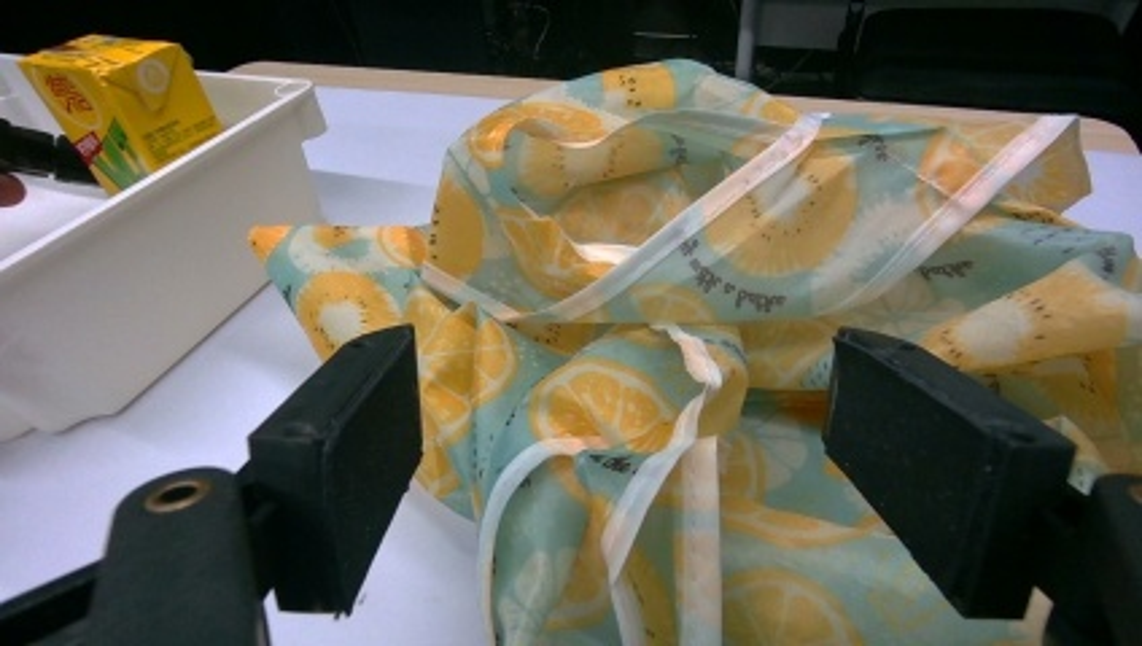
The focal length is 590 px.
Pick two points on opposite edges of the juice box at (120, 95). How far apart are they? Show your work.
Physical size ≈ 7.3 cm
Edges: (63, 129), (186, 57)
Apparent size = sqrt((186 - 63)^2 + (129 - 57)^2) = 143 px
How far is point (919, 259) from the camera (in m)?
0.154
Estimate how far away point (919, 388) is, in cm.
7.3
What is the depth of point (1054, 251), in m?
0.147
